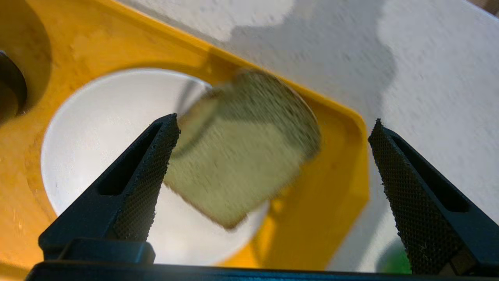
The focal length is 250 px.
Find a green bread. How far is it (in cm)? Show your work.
Location: (250, 137)
Endpoints: (183, 198), (295, 93)
Size in pixels = √((295 - 183)² + (198 - 93)²) = 154 px
Physical size ≈ 13.3 cm
Distance from the camera = focal length × physical size / size in pixels = 250 × 13.3 / 154 = 21.6 cm
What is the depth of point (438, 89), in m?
0.226
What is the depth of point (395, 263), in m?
0.271
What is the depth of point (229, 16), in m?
0.189
